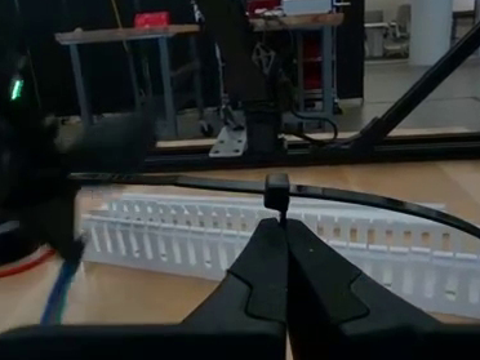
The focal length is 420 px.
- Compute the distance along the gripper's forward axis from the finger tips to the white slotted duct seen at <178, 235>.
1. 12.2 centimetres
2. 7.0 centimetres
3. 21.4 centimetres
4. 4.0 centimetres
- 3. 21.4 centimetres
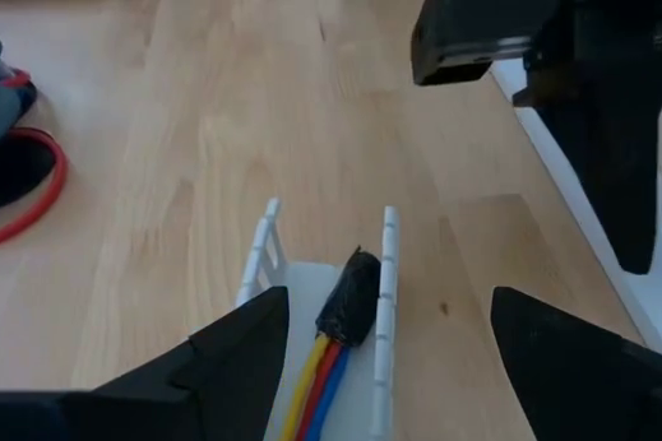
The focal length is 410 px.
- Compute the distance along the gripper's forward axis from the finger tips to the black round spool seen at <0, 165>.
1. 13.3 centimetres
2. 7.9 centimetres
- 1. 13.3 centimetres
